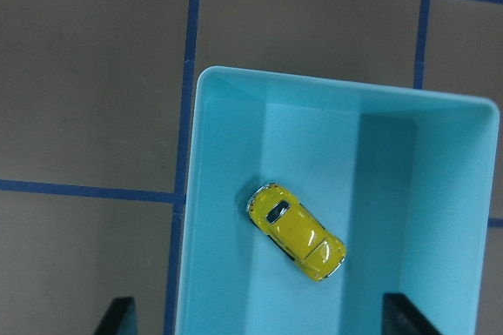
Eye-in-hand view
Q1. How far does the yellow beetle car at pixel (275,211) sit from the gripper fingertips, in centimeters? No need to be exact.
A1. 22

